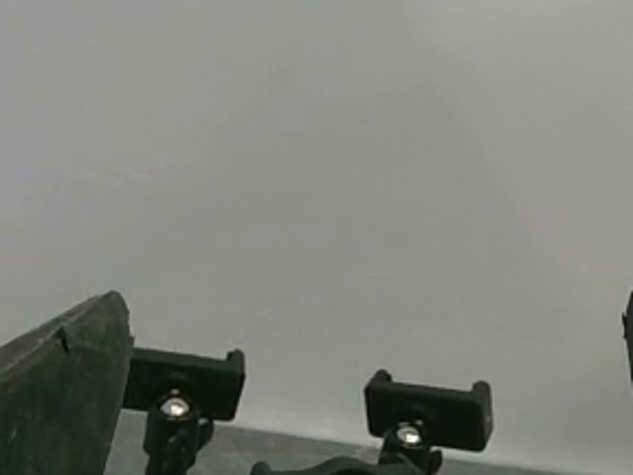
### i need the depth for the point at (570, 194)
[1] 28 cm
[2] 76 cm
[3] 17 cm
[4] 46 cm
[2] 76 cm

### The point at (60, 210) is how far from the camera?
[1] 162 cm
[2] 16 cm
[3] 75 cm
[4] 34 cm
[3] 75 cm

### Order the point at (163, 469) and the point at (249, 381) by distance to the camera: which is closest?
[1] the point at (163, 469)
[2] the point at (249, 381)
[1] the point at (163, 469)

### camera to the point at (67, 467) longer than camera to the point at (620, 95)?
[1] No
[2] Yes
[1] No

### What's the spatial distance between the point at (163, 469) and the point at (67, 467)?
[1] 34 cm
[2] 65 cm
[1] 34 cm

### How much distance separates the camera from the point at (146, 401)?
[1] 32 cm
[2] 70 cm
[3] 47 cm
[3] 47 cm

